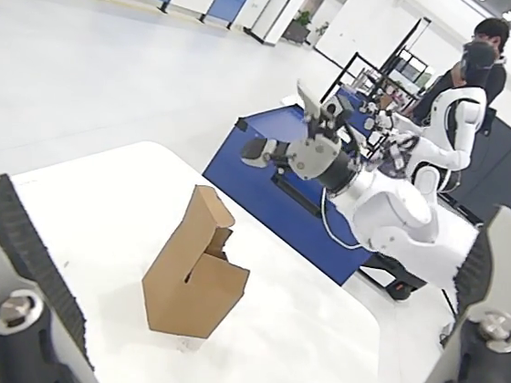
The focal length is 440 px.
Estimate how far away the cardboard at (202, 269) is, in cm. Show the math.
True span ≈ 10.8 cm
Edges: (163, 247), (242, 293)
Apparent span = √((242 - 163)² + (293 - 247)²) = 91 px
Distance from the camera = focal length · true span / apparent span = 440 · 10.8 / 91 = 52.2 cm
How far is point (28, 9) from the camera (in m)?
3.07
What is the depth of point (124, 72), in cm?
317.0
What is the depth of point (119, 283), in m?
0.54
